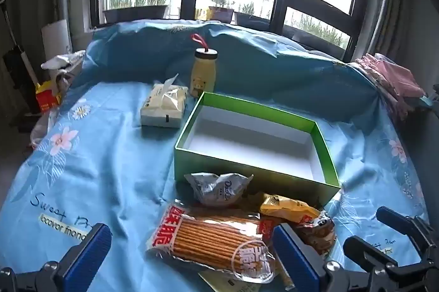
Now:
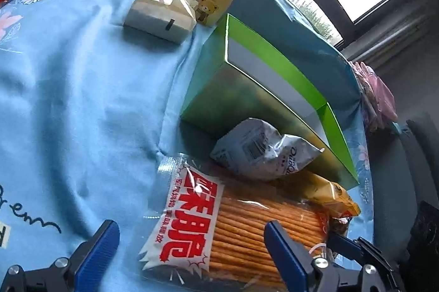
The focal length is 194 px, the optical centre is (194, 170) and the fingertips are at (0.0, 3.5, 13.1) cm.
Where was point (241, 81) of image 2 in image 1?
[186, 155]
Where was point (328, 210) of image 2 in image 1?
[275, 218]
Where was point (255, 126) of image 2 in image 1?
[191, 177]
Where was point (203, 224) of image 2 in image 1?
[172, 229]
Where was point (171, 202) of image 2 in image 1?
[162, 221]
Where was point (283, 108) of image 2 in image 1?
[218, 159]
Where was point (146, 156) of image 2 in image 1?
[155, 202]
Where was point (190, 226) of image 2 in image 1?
[166, 230]
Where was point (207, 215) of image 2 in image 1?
[175, 225]
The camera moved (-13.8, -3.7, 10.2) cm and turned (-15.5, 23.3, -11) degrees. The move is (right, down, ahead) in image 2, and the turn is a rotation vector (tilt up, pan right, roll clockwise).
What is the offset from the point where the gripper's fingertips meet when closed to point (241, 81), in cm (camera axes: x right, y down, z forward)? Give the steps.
Same point in image 1: (186, 155)
Lens distortion: significant, but it mostly cancels in the depth
With the camera's turn undone = (186, 155) rotated by (15.5, -23.3, 11) degrees = (107, 84)
Shift in x = 107 - 241 = -134 px
Pixels from centre = 107 - 194 = -87 px
Depth = (focal length * move right - pixels from centre * move ahead) / shift = (194 * (-13.8) - (-87) * 10.2) / (-134) = (-2677.2 - (-887.4)) / (-134) = -1789.8 / (-134) = 13.4 cm
Right of the camera ~ 3.6 cm
Down from the camera ~ -6.8 cm
From the fingertips = (right, down, depth) - fingertips = (3.6, -6.8, 13.4) - (0.0, 3.5, 13.1) = (3.6, -10.3, 0.3) cm
Is that point where the fingertips would close? no
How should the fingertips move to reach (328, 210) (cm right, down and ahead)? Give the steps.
Same point in image 1: (275, 218)
Lens distortion: too large to triangulate
Estimated depth ~ 16.0 cm
Right of the camera ~ 13.7 cm
Down from the camera ~ 4.1 cm
From the fingertips = (right, down, depth) - fingertips = (13.7, 4.1, 16.0) - (0.0, 3.5, 13.1) = (13.7, 0.6, 2.9) cm
Is that point where the fingertips would close? no
